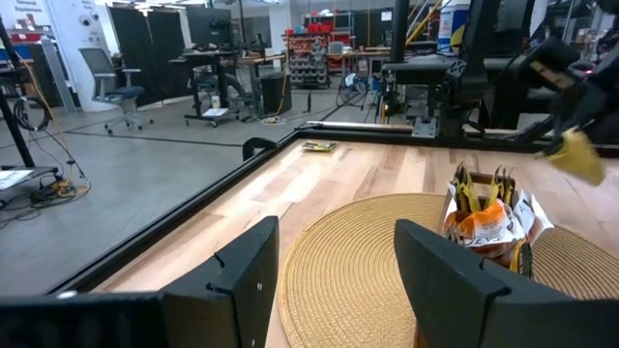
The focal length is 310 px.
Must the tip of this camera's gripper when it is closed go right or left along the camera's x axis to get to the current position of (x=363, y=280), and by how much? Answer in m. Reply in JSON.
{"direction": "right", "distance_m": 0.042}

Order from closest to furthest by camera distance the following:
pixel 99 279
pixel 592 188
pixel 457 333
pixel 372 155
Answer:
pixel 457 333, pixel 99 279, pixel 592 188, pixel 372 155

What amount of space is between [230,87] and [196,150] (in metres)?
1.689

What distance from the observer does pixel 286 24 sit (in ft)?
15.492

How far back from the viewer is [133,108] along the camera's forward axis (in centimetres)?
393.1

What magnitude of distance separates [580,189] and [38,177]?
3431 millimetres

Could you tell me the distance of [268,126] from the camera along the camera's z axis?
3.580 m

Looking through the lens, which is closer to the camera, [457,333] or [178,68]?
[457,333]

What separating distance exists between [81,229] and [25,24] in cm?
320.1

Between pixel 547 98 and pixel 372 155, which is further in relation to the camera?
pixel 547 98

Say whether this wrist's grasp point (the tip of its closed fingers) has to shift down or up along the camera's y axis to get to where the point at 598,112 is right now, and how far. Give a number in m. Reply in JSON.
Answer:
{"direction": "up", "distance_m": 0.087}

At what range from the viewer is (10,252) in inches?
68.47

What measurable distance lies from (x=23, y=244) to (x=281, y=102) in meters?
2.978

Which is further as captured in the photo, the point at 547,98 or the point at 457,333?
the point at 547,98

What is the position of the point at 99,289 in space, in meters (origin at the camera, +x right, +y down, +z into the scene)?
(-0.231, 0.122, 0.336)

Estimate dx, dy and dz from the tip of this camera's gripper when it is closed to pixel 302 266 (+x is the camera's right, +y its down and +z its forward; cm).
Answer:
(-2.1, 8.0, 23.8)

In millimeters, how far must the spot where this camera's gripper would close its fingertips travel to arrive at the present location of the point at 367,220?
321

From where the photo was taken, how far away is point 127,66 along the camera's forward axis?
3.887m

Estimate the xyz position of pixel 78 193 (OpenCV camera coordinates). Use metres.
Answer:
(-1.761, 0.130, 2.338)

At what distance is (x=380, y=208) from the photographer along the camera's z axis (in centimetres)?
44.8

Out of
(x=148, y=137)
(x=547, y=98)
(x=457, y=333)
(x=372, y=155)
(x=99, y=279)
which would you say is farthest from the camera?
(x=148, y=137)

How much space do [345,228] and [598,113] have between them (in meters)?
0.303

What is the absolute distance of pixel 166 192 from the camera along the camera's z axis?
7.439ft

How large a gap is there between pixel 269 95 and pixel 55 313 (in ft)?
13.721

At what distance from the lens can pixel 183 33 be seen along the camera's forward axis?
4185 mm

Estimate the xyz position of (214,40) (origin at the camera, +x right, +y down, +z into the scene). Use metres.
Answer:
(-1.276, -1.776, 4.051)

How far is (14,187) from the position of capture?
248.1 centimetres
